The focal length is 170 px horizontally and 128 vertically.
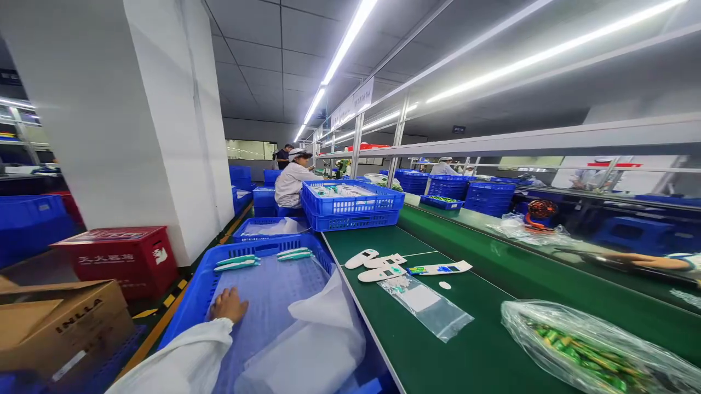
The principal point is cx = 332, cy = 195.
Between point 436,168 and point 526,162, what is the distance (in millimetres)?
658

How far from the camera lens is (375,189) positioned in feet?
2.793

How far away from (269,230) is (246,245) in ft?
1.341

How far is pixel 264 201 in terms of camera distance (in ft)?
4.037

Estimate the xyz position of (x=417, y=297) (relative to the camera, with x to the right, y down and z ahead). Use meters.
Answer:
(0.179, 0.286, 0.357)

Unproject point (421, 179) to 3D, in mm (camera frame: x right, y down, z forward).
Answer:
(1027, -234, 1959)

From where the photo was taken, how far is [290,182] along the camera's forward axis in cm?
111.4

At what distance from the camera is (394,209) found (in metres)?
0.674

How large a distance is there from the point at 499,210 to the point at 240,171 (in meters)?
2.127

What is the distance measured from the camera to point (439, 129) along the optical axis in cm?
183.2

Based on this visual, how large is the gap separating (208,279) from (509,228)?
1.035m

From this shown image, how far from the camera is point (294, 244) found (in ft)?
2.092

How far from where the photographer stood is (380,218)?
669 mm

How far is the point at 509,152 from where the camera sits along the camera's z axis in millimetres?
1551

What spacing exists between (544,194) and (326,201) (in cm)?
175.5

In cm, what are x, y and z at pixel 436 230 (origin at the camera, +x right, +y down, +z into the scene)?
(44.0, 20.1, 71.6)

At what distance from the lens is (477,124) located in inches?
57.91

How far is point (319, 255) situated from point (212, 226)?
0.661m
